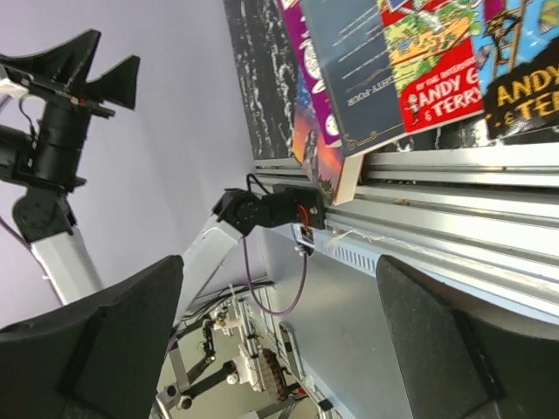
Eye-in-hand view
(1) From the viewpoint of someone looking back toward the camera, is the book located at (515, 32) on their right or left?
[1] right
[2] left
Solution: 2
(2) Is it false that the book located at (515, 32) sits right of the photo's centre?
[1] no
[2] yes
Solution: 1
